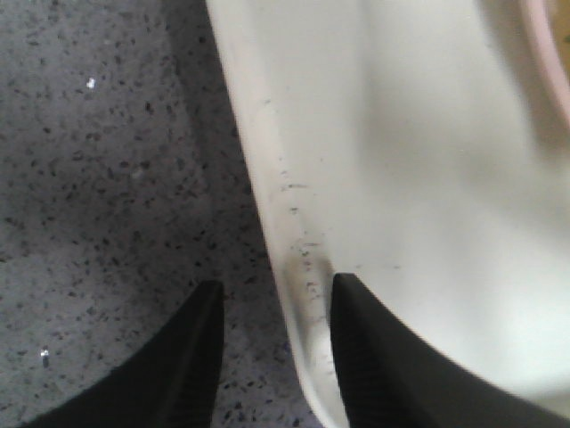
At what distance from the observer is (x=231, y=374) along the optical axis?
5.30 inches

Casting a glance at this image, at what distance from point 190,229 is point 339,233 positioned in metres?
0.04

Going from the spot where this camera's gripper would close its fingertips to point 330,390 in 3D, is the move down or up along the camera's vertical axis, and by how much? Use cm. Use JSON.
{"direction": "down", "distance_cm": 2.8}

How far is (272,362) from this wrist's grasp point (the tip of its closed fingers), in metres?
0.03

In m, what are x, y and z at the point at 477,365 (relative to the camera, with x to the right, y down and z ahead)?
(0.058, 0.049, 0.127)

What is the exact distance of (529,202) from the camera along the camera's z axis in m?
0.13

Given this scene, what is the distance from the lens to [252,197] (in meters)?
0.13

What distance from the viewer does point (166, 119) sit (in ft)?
0.42

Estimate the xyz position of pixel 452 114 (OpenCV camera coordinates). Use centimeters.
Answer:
(5.0, -2.2, 12.5)

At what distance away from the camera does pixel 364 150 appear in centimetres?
12.6

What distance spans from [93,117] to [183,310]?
0.07 meters

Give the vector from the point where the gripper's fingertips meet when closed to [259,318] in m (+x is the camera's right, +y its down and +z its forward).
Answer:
(-0.005, 0.008, 0.012)

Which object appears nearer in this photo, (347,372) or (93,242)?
(347,372)

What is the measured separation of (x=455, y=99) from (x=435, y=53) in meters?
0.01

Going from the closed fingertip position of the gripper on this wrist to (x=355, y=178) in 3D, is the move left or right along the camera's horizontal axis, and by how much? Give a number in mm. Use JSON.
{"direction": "right", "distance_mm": 23}

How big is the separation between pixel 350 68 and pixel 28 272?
115mm

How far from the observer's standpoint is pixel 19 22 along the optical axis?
0.13 m

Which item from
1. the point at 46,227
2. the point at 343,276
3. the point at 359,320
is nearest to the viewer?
the point at 359,320

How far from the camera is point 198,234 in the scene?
132mm

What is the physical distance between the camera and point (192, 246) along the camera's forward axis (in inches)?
5.20

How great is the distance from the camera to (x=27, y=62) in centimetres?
13.1

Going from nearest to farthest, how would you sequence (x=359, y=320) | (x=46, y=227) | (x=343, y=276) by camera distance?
(x=359, y=320)
(x=343, y=276)
(x=46, y=227)

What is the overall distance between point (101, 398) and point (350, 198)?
8.3cm

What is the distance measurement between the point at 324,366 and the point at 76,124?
0.10m

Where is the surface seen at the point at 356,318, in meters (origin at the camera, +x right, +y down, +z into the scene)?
(0.018, 0.027, 0.095)

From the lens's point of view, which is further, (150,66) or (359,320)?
(150,66)

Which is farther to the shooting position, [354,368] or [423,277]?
[423,277]
